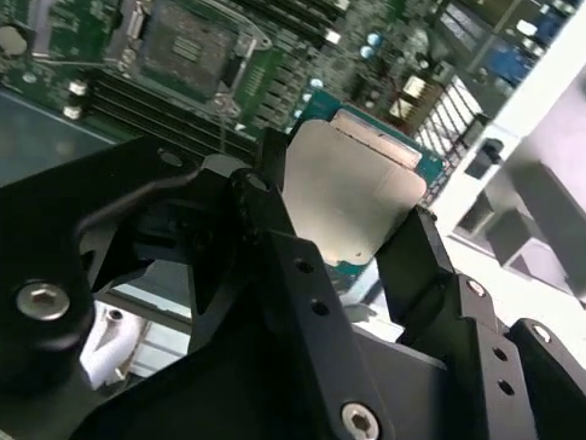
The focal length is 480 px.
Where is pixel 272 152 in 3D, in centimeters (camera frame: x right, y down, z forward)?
(-0.6, -1.9, 13.4)

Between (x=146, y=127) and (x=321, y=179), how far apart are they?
0.266m

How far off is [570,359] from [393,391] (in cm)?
5.2

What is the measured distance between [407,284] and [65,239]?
9.4cm

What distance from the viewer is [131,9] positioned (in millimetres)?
316

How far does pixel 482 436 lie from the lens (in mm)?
71

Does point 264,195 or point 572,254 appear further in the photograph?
point 572,254

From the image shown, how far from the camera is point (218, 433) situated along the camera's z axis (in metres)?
0.062

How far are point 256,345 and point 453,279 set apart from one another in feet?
0.211

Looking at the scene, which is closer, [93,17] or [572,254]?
[572,254]

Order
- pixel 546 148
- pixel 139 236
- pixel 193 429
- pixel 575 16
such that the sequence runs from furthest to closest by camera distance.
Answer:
pixel 546 148 → pixel 575 16 → pixel 139 236 → pixel 193 429

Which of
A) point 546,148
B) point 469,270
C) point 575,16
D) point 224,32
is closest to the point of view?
point 575,16

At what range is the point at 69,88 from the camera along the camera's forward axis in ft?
1.124

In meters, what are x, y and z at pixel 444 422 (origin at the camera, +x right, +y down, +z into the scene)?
(0.025, 0.034, 0.079)

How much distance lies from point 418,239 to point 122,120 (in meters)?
0.295

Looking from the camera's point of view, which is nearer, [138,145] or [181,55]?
[138,145]

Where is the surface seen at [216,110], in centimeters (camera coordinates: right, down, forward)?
(-5.7, -8.2, 35.8)

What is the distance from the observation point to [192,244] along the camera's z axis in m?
0.109

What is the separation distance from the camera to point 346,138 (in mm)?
135

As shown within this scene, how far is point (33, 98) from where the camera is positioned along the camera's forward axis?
36.6cm

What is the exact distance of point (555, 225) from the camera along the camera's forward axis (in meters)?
0.330

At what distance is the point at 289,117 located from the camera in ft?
1.180
